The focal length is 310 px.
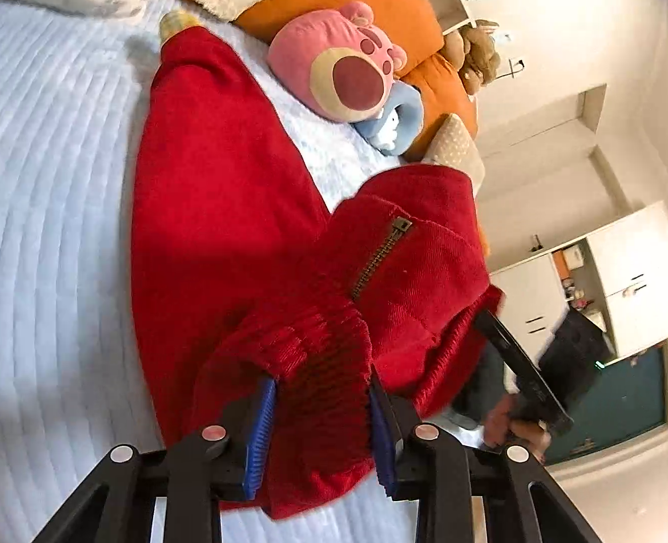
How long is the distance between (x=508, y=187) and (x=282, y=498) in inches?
122.71

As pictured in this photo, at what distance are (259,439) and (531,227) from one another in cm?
302.7

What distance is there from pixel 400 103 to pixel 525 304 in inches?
73.88

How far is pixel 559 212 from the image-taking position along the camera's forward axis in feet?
7.45

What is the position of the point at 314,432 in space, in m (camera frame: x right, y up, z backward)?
(-0.007, -0.065, -0.113)

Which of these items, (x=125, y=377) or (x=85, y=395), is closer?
(x=85, y=395)

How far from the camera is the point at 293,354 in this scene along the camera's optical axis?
115 mm

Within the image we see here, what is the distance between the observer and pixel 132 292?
0.625ft

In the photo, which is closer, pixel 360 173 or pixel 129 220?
pixel 129 220

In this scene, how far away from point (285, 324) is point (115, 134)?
267 mm

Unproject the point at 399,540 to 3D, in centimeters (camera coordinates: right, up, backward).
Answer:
(10.7, -39.5, -32.6)

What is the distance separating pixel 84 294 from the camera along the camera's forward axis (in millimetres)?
166

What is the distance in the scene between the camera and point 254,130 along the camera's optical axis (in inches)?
12.78

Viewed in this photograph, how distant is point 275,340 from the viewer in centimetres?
11.7

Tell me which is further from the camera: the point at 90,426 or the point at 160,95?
the point at 160,95

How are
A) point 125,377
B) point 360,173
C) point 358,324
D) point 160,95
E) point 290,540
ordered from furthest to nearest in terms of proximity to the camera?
point 360,173 > point 160,95 > point 290,540 > point 125,377 > point 358,324

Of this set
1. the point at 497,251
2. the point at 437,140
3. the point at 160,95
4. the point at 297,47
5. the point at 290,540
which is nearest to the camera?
the point at 290,540

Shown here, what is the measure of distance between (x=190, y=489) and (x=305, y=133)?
1.932 feet

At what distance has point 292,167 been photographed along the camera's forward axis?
348mm

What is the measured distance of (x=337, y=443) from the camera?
10.7 centimetres

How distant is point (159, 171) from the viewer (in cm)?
22.6

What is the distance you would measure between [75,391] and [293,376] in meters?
0.16

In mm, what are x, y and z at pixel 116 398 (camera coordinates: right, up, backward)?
(-147, -83, -159)
